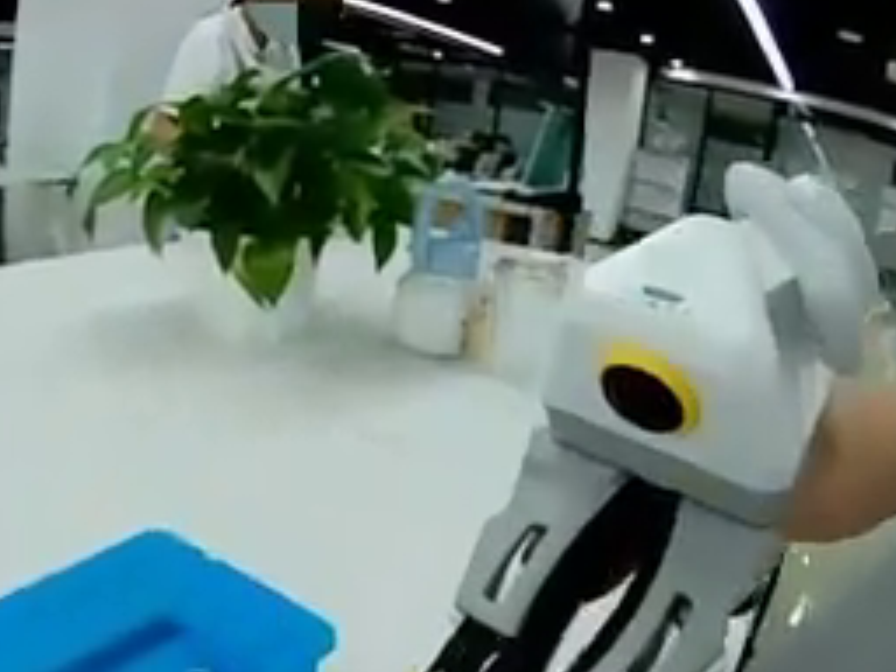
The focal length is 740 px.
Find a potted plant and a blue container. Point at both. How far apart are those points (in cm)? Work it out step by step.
Potted plant: pixel (271, 166), depth ≈ 67.3 cm
Blue container: pixel (152, 638), depth ≈ 35.8 cm
Gap in the image plane ≈ 35.7 cm
Depth gap = 67.3 - 35.8 = 31.5 cm
Total distance = √(gap in the image plane² + depth gap²) = √(35.7² + 31.5²) = 47.6 cm
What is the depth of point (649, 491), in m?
0.199
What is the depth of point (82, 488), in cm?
50.1
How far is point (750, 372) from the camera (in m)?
0.143
